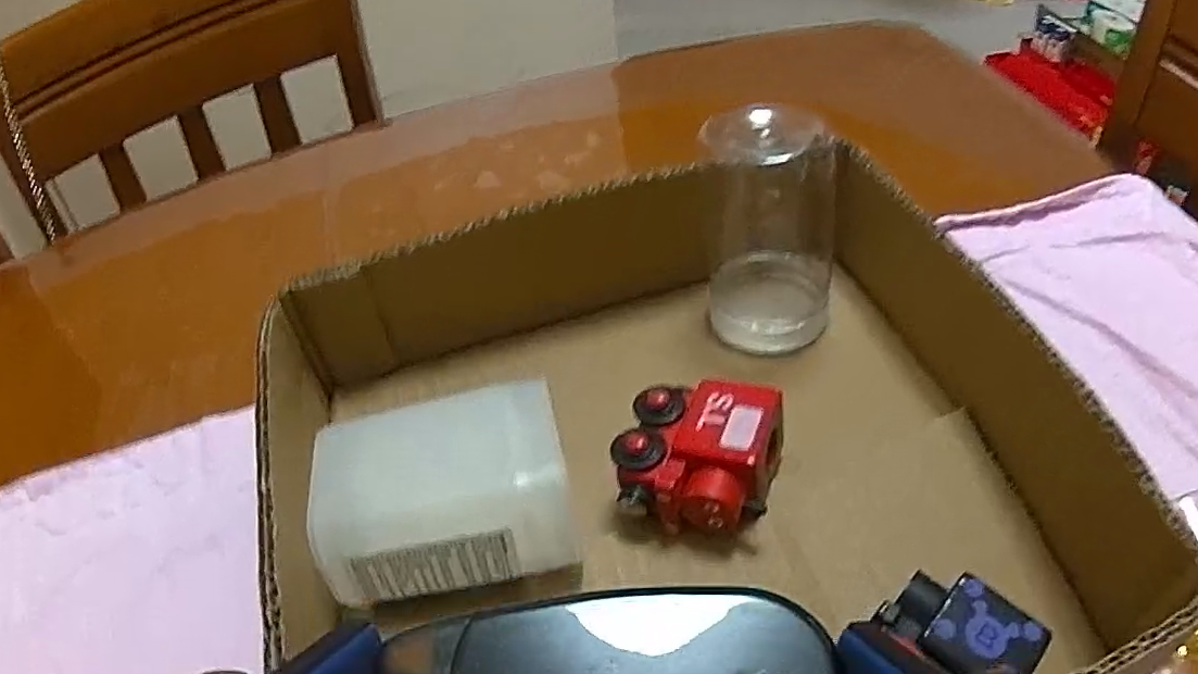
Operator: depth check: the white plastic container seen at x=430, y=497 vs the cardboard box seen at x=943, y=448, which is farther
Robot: the cardboard box
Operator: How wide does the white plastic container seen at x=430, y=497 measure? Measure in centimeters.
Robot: roughly 8.0 cm
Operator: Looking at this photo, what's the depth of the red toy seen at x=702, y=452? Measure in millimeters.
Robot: roughly 257 mm
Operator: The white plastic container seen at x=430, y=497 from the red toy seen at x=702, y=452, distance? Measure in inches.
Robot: roughly 3.4 in
